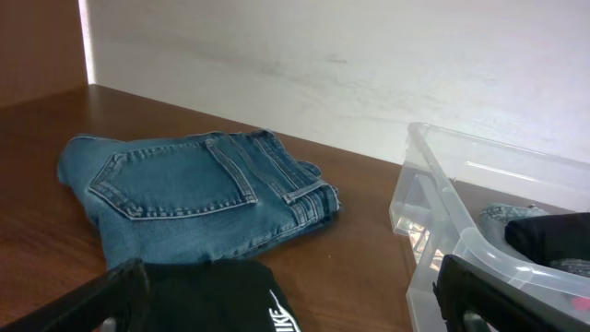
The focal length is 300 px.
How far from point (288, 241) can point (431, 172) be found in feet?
0.588

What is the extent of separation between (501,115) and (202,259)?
1.863 ft

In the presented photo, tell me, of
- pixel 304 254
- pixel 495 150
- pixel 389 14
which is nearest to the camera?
pixel 304 254

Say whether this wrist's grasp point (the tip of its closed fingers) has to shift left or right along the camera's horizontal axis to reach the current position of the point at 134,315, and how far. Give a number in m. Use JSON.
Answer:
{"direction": "left", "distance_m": 0.046}

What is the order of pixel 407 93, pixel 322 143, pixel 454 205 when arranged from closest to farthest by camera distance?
pixel 454 205 < pixel 407 93 < pixel 322 143

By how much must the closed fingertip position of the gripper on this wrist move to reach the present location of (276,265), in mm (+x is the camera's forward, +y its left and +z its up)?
(229, 21, -73)

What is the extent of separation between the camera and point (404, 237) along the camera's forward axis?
41.3 centimetres

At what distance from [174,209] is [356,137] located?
423 millimetres

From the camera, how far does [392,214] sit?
1.461 ft

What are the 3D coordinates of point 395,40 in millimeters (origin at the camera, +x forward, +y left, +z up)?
(526, -174, 223)

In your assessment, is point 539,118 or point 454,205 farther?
point 539,118

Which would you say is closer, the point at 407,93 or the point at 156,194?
the point at 156,194

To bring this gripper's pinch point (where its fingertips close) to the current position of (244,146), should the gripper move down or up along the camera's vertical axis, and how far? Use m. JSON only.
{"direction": "up", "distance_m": 0.064}

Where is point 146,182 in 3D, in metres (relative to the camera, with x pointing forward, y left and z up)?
(0.307, 0.155, -0.016)

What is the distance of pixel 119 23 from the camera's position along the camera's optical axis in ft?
1.995

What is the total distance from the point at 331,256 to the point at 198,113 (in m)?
0.448

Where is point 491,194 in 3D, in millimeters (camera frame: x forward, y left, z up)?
(447, -294, -41)

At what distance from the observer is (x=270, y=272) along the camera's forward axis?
0.871 feet

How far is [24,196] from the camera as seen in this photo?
33.7 centimetres

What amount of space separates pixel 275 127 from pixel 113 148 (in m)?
0.349

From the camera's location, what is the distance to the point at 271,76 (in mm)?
597

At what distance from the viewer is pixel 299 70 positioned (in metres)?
0.582

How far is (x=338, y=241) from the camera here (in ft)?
1.246

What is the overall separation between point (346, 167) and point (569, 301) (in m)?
0.392

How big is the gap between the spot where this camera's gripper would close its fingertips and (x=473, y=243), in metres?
0.168

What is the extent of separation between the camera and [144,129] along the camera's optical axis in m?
0.535

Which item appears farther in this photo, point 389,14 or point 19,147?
point 389,14
